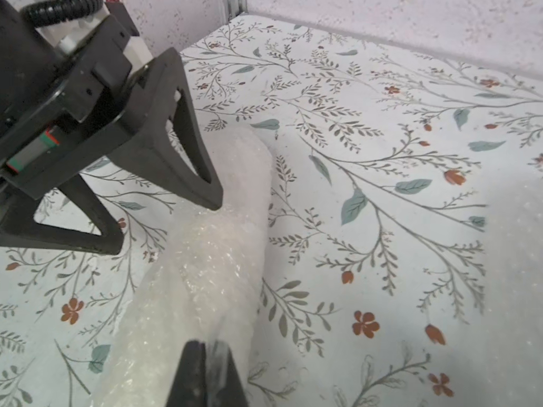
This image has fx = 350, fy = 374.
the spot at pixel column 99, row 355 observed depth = 9.3 in
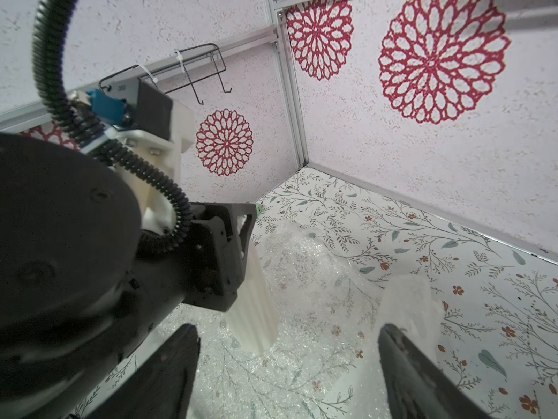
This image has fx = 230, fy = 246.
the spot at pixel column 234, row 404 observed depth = 13.9 in
